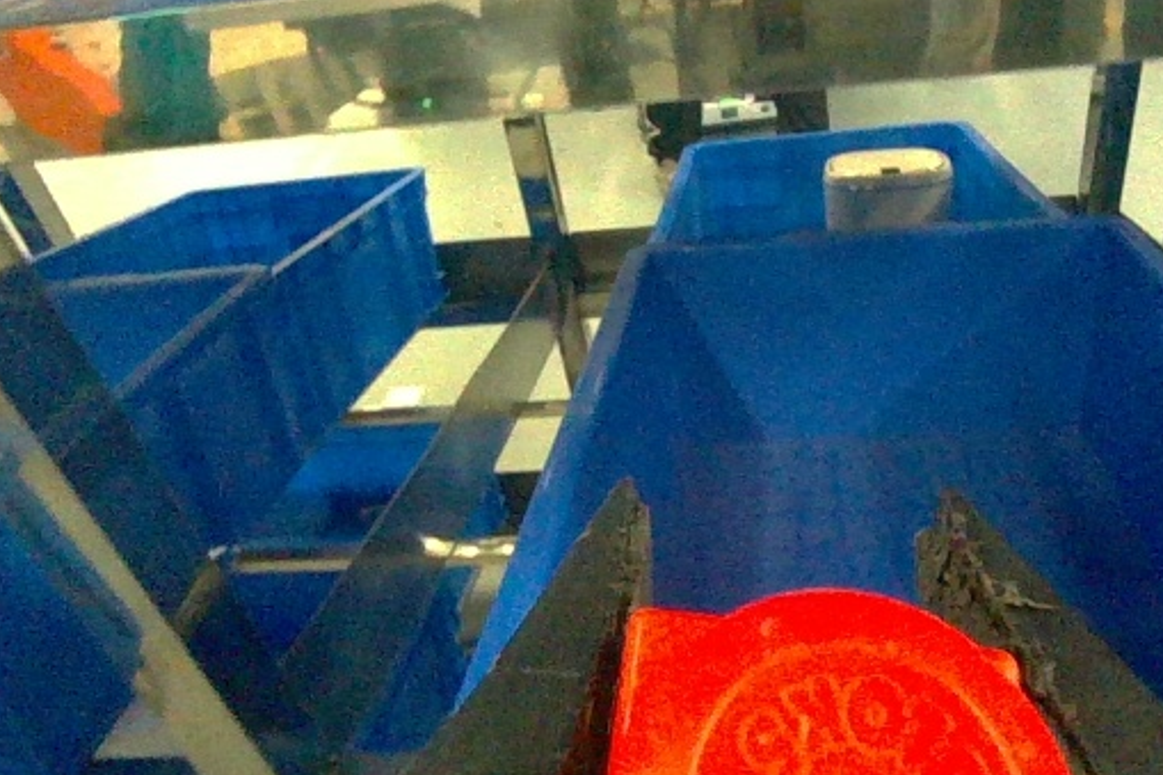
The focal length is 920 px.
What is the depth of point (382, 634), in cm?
58.0
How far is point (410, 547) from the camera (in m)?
0.638
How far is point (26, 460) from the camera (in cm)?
33.6
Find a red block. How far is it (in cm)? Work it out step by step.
Pixel: (832, 732)
Opposite edges: (615, 710), (1038, 710)
Size in pixels = 1038 - 615 = 423 px
True size: about 3.2 cm
Depth = focal length * true size / size in pixels = 920 * 3.2 / 423 = 7.0 cm
